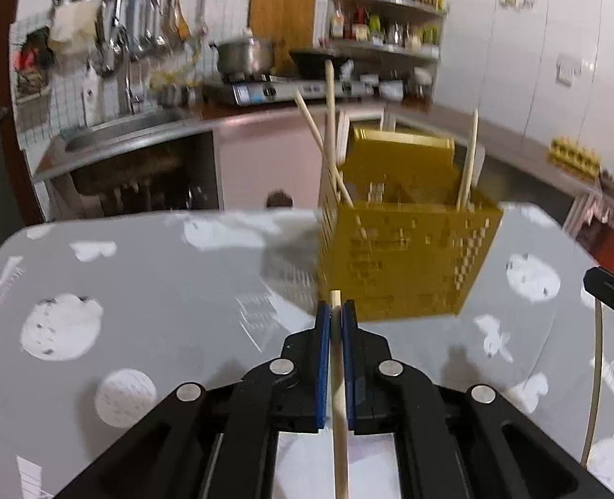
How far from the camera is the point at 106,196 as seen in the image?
120.9 centimetres

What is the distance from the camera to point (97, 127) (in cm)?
87.1

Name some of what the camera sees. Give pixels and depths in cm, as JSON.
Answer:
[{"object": "grey printed tablecloth", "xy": [142, 296], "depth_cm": 28.4}, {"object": "mustard-yellow perforated plastic utensil holder", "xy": [407, 263], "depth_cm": 24.1}]

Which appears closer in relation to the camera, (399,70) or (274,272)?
(274,272)

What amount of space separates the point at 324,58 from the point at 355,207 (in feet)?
4.212

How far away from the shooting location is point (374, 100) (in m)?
1.353

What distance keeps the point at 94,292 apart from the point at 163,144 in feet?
2.498

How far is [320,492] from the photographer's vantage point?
6.13 inches

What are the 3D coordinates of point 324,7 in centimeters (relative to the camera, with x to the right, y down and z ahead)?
(6.9, -147.1, 137.8)

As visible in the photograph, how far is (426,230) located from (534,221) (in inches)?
16.91

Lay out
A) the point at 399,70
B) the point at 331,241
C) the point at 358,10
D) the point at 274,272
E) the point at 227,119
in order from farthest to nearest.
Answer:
1. the point at 399,70
2. the point at 358,10
3. the point at 227,119
4. the point at 274,272
5. the point at 331,241

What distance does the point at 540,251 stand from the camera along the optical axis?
1.269ft

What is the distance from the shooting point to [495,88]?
1.304m

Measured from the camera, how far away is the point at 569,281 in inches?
12.86

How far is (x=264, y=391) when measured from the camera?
0.220 feet

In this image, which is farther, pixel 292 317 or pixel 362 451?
pixel 292 317

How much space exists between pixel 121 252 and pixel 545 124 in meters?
1.901

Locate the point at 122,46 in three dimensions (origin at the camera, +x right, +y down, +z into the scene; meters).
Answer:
(-0.770, -0.786, 0.809)
